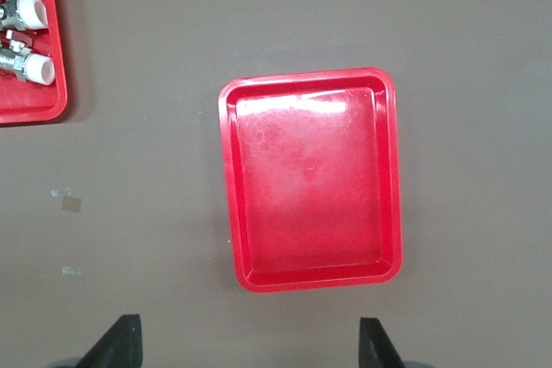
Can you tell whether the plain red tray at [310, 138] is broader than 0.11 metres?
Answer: yes
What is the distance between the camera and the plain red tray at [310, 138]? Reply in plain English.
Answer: The depth is 0.58 metres.
